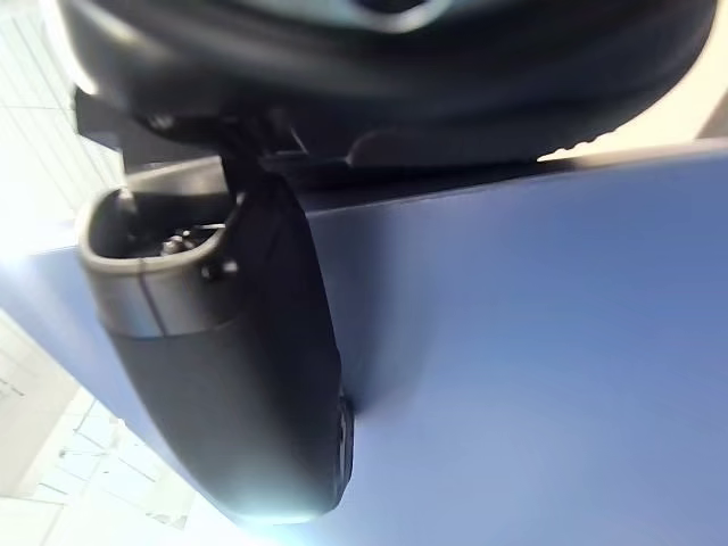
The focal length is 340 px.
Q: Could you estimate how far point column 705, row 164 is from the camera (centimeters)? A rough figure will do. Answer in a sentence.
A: Point column 705, row 164 lies at roughly 6 centimeters from the camera.
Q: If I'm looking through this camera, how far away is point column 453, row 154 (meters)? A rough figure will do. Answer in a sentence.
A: From the viewpoint of this photo, point column 453, row 154 is 0.06 meters away.
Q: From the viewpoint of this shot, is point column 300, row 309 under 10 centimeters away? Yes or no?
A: yes
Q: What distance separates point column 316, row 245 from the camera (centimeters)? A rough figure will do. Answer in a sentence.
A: In this image, the depth of point column 316, row 245 is roughly 9 centimeters.
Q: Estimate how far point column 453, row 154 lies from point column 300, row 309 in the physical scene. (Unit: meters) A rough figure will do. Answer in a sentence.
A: The distance from point column 300, row 309 to point column 453, row 154 is 0.04 meters.
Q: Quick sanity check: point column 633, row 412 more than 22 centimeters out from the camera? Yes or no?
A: no
